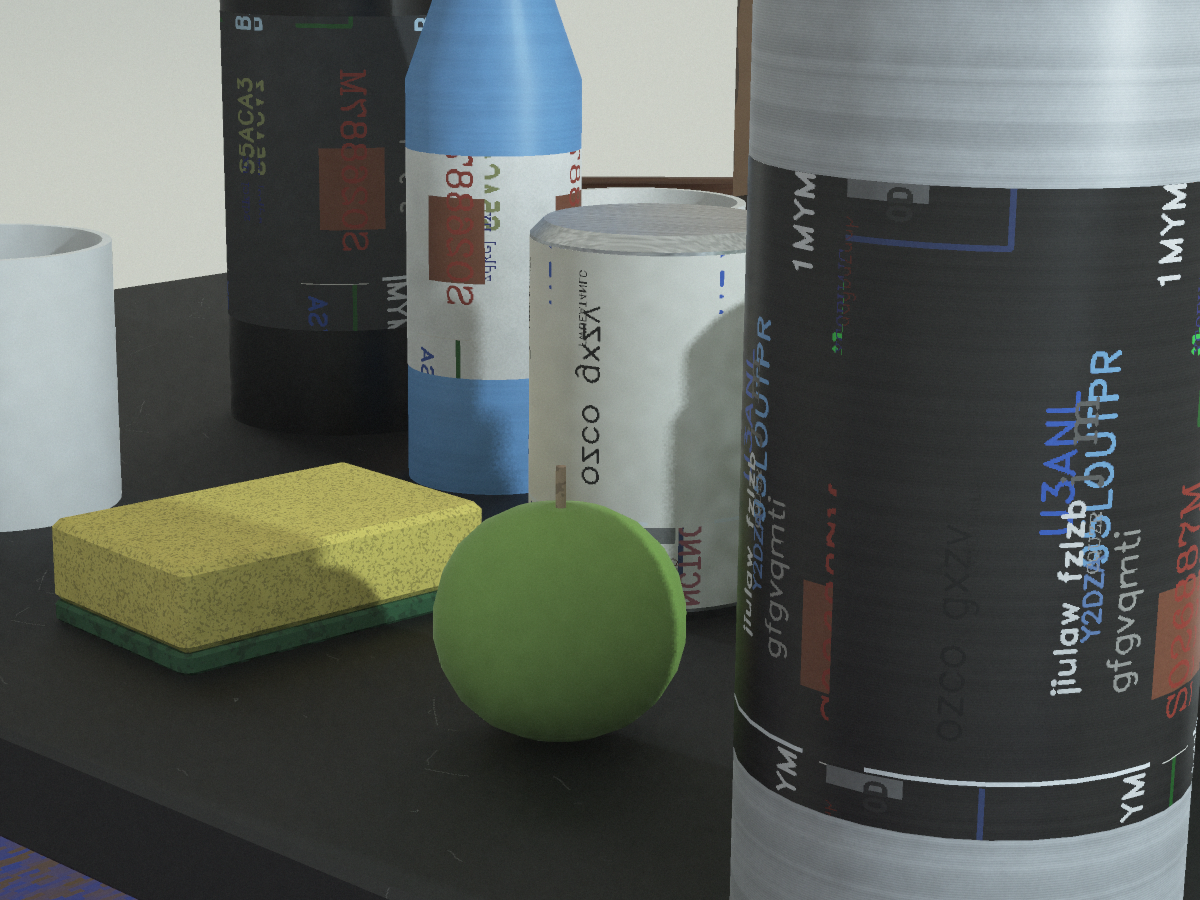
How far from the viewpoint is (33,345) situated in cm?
73.0

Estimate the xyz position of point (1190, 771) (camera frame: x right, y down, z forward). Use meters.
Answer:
(0.110, 0.060, 0.433)

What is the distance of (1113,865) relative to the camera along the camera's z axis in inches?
16.39

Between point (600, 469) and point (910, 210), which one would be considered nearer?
point (910, 210)

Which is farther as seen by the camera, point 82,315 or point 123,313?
point 123,313

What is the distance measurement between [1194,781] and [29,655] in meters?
0.304

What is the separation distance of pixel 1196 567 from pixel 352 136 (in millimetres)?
491

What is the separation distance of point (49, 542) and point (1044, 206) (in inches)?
16.94

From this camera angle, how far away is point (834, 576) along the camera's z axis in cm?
40.9

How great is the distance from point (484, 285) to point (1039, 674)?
400mm

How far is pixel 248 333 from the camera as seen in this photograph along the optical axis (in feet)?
2.876

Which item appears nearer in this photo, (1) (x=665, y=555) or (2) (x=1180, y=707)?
(2) (x=1180, y=707)

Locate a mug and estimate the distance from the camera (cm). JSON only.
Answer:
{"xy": [57, 375], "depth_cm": 73.8}

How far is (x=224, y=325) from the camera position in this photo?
108.4 cm

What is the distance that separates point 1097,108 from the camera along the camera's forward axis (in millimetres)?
379

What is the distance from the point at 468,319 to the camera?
0.777 metres

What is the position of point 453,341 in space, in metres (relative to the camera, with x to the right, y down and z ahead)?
(-0.049, -0.036, 0.780)

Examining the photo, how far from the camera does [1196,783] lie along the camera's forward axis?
0.543m
